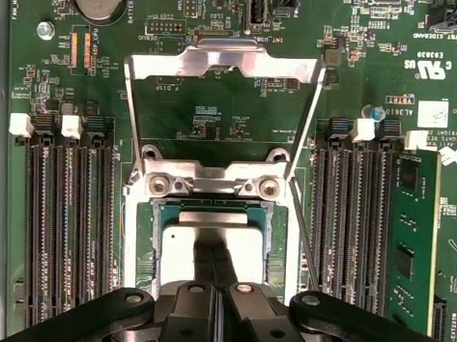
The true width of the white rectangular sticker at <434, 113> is 14 millimeters.
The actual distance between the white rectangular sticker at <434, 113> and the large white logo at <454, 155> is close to 21 millimeters.
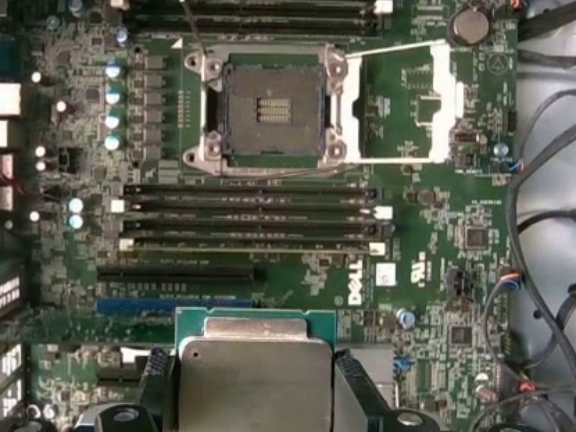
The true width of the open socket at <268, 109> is 72 millimeters.
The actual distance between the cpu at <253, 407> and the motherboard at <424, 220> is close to 208 millimeters.
